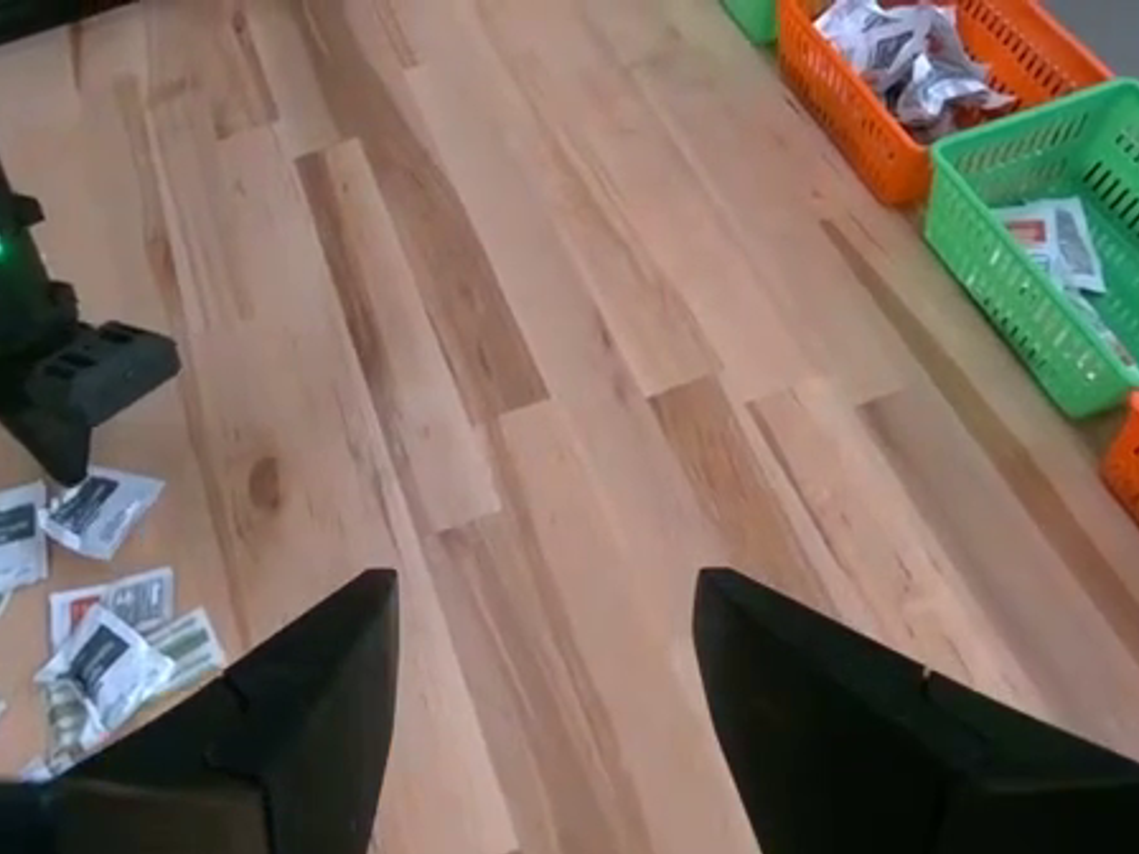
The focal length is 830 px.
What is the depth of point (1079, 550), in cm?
35.9
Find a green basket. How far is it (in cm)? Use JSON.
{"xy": [1102, 148], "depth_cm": 41.9}
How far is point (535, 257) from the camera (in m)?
0.47
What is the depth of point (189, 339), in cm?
46.8
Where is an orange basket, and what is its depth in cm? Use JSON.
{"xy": [1038, 62], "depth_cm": 43.7}
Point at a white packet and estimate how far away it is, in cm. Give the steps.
Location: (90, 519)
Edge pixels: (68, 547), (123, 474)
Size in the image = sqrt((123 - 68)**2 + (547 - 474)**2) = 91 px
Actual size ~ 4.5 cm
Depth = focal length * actual size / size in the image = 830 * 4.5 / 91 = 41.0 cm
